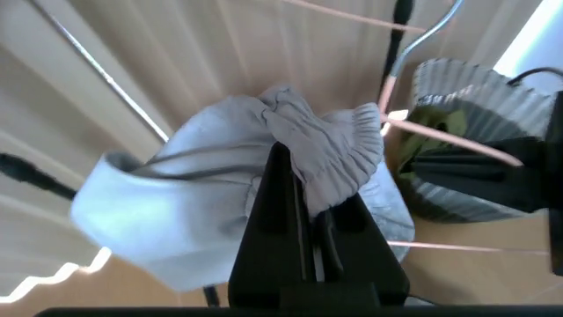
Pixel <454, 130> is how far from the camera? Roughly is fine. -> 695 mm
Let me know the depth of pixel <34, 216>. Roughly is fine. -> 882 mm
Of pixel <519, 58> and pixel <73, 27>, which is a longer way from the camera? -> pixel <519, 58>
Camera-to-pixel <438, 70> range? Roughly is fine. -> 925 mm
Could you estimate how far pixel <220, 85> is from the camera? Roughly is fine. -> 712 mm
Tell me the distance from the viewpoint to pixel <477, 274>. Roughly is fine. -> 986 mm
